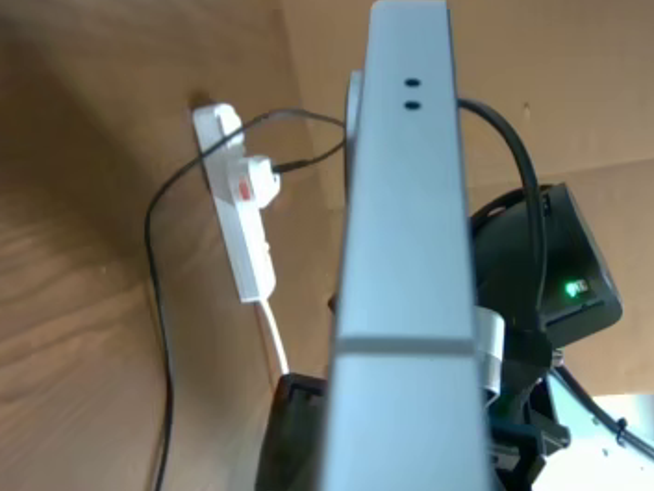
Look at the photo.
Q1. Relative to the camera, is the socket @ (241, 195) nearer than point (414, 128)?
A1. no

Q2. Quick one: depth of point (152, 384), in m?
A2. 0.474

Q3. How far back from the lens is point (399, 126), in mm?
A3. 98

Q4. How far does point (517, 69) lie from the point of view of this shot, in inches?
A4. 36.1

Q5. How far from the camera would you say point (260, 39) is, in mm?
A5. 852

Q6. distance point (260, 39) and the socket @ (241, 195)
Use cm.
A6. 34.8

